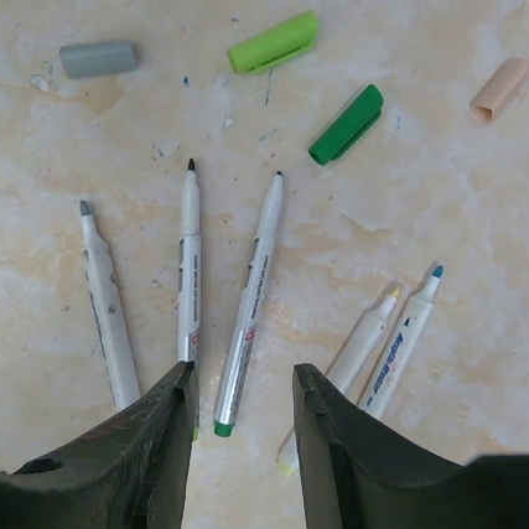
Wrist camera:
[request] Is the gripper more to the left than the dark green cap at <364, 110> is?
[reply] Yes.
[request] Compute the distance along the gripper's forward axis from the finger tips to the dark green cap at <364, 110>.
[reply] Approximately 13.2 centimetres.
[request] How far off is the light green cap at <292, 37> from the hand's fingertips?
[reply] Approximately 15.3 centimetres.
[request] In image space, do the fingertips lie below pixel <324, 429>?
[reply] No.
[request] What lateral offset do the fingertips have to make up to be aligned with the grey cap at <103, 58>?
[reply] 6.2 centimetres left.
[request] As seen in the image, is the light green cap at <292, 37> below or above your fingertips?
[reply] Above.
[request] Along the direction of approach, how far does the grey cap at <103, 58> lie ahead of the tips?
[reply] Approximately 13.2 centimetres.
